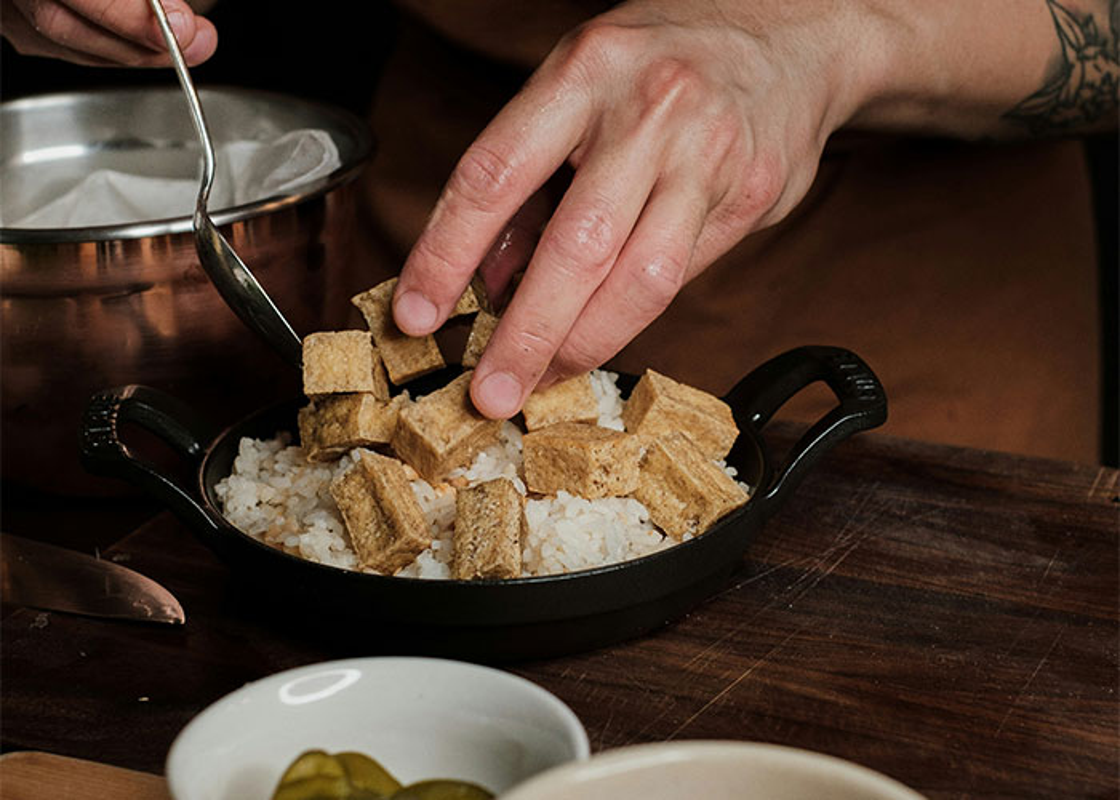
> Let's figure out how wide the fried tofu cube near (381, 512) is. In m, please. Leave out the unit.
0.022
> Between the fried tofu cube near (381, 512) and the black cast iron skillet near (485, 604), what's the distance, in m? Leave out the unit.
0.049
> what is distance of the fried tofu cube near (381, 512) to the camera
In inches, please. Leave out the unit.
22.5
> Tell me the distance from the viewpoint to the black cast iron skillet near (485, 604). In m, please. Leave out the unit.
0.543
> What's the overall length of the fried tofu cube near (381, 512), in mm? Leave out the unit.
35
